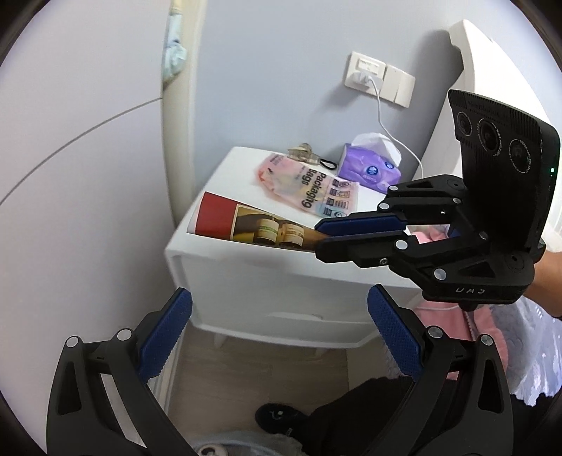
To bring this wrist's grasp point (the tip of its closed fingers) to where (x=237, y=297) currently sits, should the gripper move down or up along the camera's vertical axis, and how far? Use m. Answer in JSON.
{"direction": "down", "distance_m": 0.068}

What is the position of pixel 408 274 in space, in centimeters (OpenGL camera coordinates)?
(6.8, -2.4, -9.9)

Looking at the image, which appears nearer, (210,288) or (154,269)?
(210,288)

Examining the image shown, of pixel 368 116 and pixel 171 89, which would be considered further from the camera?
pixel 368 116

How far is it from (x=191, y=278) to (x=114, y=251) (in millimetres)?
165

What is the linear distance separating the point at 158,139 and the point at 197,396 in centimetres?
71.8

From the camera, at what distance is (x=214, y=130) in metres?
0.476

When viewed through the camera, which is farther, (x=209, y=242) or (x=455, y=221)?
(x=209, y=242)

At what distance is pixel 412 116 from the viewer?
41.7 centimetres

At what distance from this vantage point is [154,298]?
472mm

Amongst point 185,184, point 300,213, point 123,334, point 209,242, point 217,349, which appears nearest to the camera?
point 123,334

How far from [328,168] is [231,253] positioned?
12.97 inches

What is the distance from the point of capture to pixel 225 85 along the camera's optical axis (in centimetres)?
40.2

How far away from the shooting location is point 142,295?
40.7cm

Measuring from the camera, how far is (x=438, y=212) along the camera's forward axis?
12.1 centimetres

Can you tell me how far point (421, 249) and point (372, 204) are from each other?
1.080 feet

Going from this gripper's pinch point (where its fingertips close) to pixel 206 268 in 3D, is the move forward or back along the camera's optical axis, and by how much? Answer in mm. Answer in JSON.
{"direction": "forward", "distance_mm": 131}

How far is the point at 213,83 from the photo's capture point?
39.6cm

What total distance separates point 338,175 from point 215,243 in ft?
1.031

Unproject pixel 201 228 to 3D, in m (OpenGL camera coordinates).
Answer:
(-0.044, 0.000, -0.117)

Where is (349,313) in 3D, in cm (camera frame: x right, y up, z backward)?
(11.4, -13.9, -32.4)

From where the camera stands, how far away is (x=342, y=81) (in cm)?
39.0

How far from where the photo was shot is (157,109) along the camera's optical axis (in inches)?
13.52

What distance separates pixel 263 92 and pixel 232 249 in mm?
365

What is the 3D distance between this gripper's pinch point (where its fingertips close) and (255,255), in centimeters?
13.1

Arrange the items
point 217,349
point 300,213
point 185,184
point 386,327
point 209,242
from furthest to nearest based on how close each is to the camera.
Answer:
point 217,349 → point 185,184 → point 300,213 → point 209,242 → point 386,327

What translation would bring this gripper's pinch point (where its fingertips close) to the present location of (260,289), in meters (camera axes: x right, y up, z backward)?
(-0.025, -0.047, -0.153)
